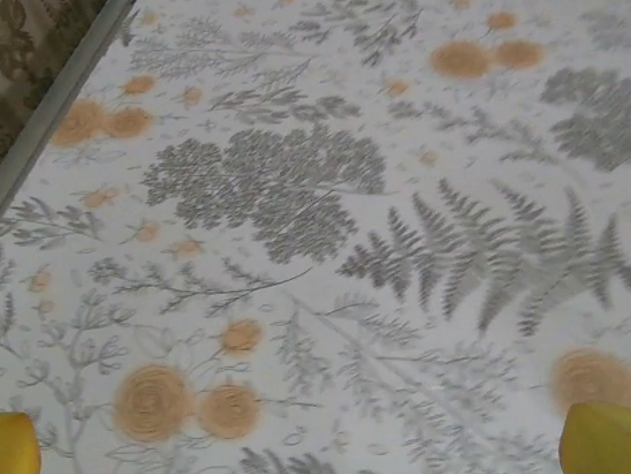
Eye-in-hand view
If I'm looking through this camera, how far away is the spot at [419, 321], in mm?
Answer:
278mm
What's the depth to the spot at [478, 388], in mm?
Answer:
257mm
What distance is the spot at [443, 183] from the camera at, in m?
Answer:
0.324m
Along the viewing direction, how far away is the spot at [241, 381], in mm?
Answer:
265mm
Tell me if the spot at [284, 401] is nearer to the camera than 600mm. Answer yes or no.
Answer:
Yes
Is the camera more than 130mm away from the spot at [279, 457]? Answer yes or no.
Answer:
Yes
